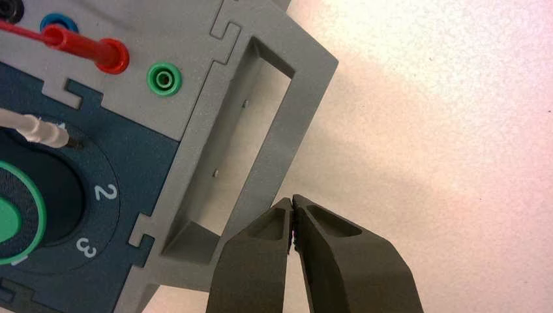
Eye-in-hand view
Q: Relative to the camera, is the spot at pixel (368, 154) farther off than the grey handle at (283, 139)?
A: yes
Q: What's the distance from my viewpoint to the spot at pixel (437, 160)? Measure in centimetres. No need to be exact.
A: approx. 20 cm
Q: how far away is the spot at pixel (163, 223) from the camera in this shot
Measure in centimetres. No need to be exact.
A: approx. 13 cm
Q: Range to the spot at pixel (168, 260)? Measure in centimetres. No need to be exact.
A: approx. 13 cm
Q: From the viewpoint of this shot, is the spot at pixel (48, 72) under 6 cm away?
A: no
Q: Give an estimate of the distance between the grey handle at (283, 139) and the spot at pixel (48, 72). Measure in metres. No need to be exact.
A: approx. 0.10 m
